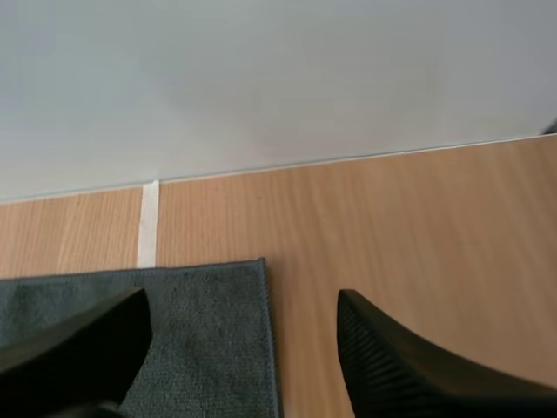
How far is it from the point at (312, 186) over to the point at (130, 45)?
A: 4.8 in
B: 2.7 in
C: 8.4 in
A
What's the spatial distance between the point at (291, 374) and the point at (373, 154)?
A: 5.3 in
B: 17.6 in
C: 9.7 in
A
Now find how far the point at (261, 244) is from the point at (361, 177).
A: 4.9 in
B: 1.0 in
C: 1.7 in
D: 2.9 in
D
